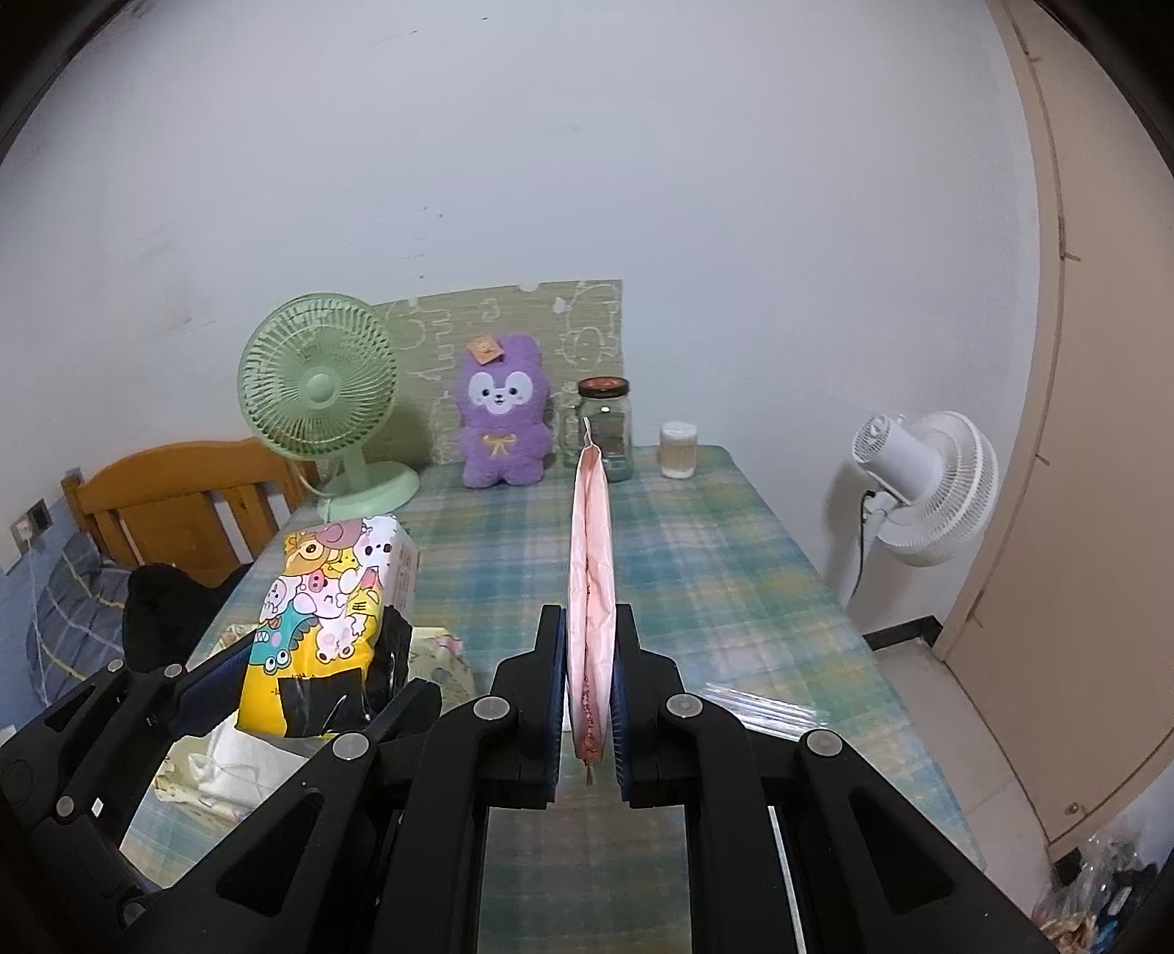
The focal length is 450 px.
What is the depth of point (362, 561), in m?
0.13
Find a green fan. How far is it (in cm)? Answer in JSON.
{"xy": [315, 379], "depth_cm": 44.7}
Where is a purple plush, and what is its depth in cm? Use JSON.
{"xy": [503, 395], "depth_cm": 61.5}
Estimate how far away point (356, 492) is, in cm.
62.5
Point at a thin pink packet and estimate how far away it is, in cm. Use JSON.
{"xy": [593, 577], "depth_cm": 10.3}
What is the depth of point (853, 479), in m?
0.82
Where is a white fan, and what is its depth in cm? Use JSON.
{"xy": [935, 468], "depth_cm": 58.8}
